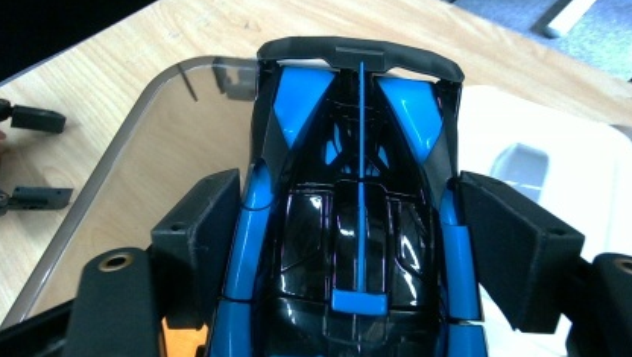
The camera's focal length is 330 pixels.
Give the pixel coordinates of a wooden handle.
I'd need a view that shows the wooden handle, and this one doesn't.
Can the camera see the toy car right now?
Yes
